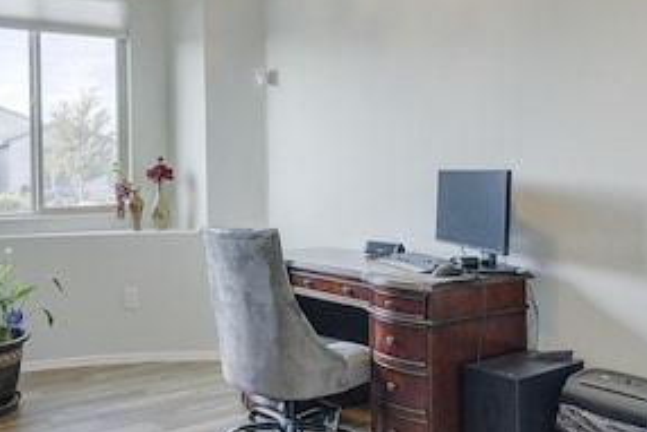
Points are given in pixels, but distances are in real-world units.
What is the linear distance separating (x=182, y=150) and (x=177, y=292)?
3.35ft

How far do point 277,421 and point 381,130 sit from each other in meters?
1.64

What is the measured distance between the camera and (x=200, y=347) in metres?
4.58

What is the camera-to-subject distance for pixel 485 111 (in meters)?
3.40

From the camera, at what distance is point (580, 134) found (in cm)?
308

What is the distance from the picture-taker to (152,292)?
4.47 metres

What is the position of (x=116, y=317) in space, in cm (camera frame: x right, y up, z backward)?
(-137, -67, -439)

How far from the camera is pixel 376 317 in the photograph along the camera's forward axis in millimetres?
3046

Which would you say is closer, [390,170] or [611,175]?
[611,175]

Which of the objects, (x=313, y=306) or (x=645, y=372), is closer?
(x=645, y=372)

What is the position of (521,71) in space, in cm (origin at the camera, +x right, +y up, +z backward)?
(86, 66, -325)

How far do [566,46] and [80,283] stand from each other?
3.05 m

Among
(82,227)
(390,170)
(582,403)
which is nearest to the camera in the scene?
(582,403)

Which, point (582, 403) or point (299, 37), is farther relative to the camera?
point (299, 37)

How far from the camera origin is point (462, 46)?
3462 mm

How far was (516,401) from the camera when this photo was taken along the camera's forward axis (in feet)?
9.17

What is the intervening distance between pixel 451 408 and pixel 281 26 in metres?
2.64

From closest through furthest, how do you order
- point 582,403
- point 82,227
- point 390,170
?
point 582,403 → point 390,170 → point 82,227

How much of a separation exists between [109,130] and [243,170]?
1.04 m

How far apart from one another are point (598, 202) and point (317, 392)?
1380 mm

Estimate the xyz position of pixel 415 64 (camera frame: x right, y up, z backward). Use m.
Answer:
(0.45, 0.80, -3.67)

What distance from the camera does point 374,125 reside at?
3896mm

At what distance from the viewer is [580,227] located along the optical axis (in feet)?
10.2
